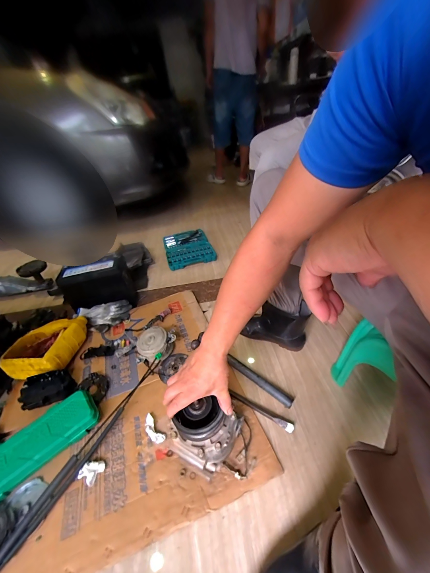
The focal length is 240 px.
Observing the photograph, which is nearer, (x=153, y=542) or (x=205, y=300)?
(x=153, y=542)

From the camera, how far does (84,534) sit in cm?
45.1

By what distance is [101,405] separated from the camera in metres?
0.662

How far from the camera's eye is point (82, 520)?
468 millimetres

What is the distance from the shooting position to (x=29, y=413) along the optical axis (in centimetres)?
64.7

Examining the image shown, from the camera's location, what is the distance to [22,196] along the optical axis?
144.3 centimetres

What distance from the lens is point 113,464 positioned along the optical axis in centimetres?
53.8

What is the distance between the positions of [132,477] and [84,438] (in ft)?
0.537

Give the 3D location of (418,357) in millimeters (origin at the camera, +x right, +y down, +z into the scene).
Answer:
(195, 68, 228)

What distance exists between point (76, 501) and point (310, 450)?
0.503m

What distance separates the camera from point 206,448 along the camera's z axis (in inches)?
17.70

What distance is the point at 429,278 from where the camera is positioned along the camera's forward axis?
11.0 centimetres

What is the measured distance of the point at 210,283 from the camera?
109.6 centimetres

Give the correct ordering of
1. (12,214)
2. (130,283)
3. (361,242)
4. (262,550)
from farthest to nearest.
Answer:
(12,214), (130,283), (262,550), (361,242)

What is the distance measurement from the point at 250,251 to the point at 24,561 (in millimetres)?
693

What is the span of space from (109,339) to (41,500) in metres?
0.453

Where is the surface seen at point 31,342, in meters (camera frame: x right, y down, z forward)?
(-0.608, 0.185, 0.792)

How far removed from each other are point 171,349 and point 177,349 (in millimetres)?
23

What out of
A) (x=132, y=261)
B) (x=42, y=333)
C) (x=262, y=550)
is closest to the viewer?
(x=262, y=550)

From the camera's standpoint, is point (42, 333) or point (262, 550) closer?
point (262, 550)

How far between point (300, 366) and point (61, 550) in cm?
64.6

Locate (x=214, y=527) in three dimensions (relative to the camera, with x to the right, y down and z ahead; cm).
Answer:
(0.0, 45.6, 45.2)

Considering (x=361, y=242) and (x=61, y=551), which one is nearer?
(x=361, y=242)
